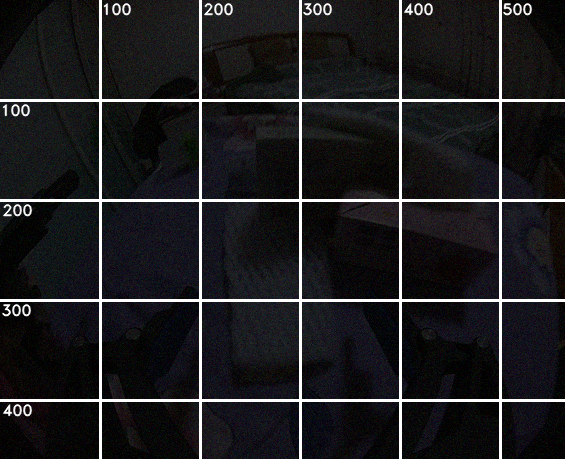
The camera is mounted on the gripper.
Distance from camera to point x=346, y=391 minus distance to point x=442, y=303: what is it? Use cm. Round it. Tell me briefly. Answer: About -2 centimeters.
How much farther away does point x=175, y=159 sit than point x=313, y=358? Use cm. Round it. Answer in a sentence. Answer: It's 17 centimeters farther away.
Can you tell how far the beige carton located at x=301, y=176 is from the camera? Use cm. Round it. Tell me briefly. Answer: Depth: 15 centimeters.
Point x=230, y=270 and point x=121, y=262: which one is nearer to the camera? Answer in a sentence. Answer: The nearer one is point x=230, y=270.
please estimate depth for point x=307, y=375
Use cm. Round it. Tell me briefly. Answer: Around 12 centimeters.
